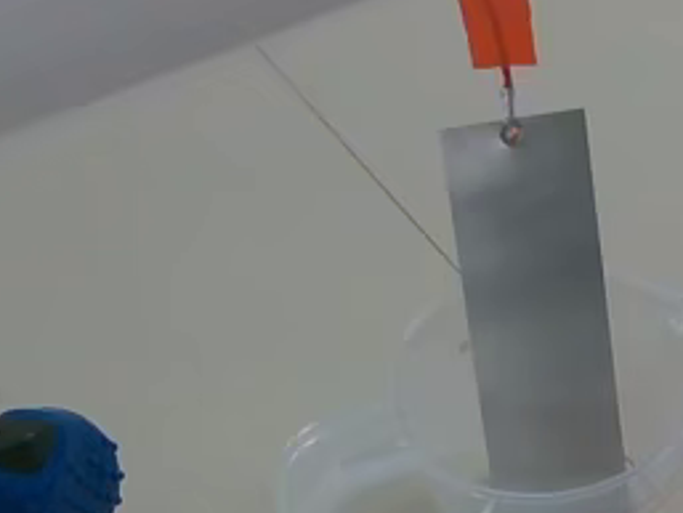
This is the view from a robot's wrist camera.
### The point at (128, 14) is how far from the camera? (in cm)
~76.0 cm

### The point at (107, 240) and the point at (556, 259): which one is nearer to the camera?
The point at (556, 259)

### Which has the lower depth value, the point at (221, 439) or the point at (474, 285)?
The point at (474, 285)

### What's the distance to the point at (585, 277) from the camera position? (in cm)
~31.8 cm

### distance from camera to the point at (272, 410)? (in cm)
~42.7 cm

